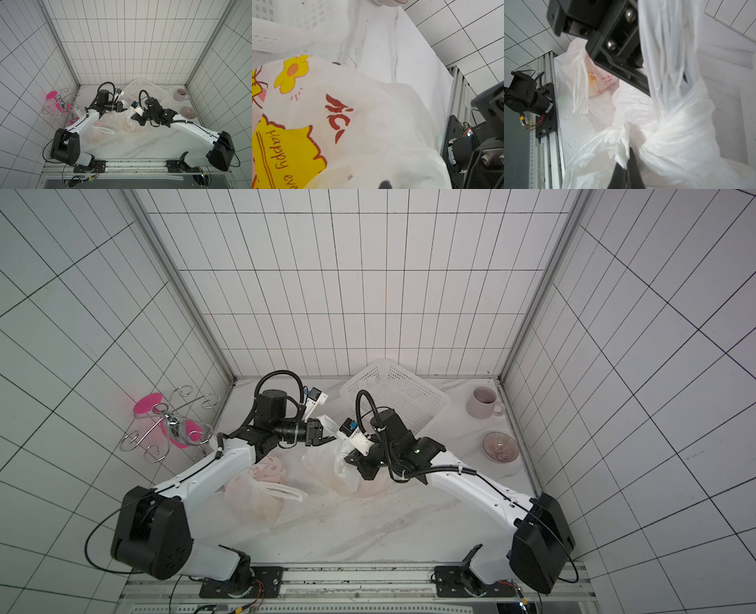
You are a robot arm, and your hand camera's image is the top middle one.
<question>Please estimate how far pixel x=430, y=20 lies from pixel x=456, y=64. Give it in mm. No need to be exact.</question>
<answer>158 mm</answer>
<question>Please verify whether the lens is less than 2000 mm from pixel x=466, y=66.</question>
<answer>Yes</answer>
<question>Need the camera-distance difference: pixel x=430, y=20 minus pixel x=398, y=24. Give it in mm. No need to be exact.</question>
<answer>98 mm</answer>
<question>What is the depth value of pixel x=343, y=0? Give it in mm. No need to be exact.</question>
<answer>321 mm</answer>
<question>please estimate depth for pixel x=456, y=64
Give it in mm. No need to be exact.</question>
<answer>765 mm</answer>
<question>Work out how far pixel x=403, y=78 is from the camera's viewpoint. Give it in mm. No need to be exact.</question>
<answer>550 mm</answer>
